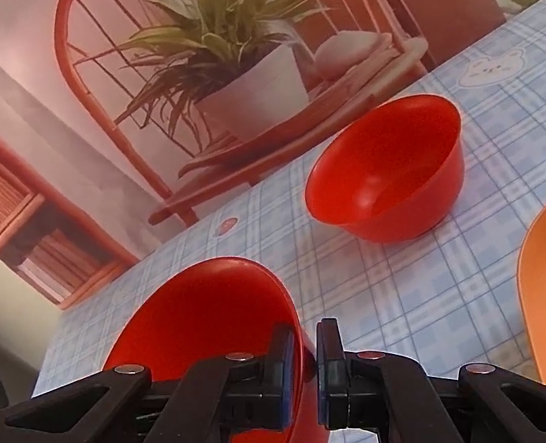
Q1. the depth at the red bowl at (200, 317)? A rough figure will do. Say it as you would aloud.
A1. eighteen centimetres

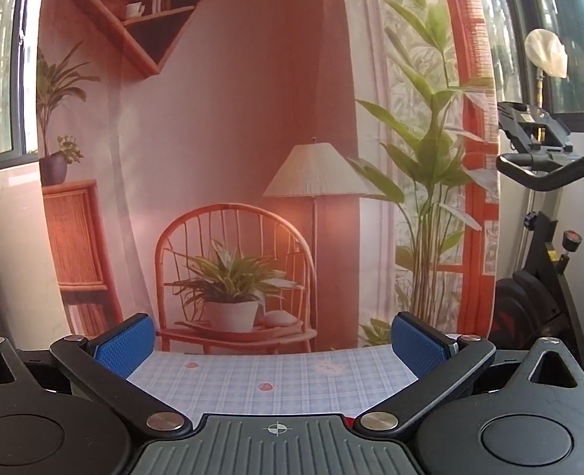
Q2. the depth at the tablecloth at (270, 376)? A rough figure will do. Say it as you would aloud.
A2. seventy-two centimetres

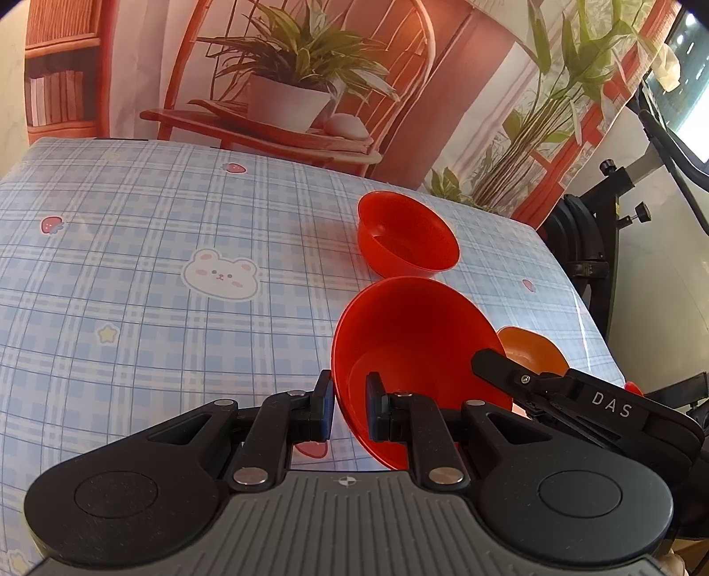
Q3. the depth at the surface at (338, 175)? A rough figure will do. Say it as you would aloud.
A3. forty-one centimetres

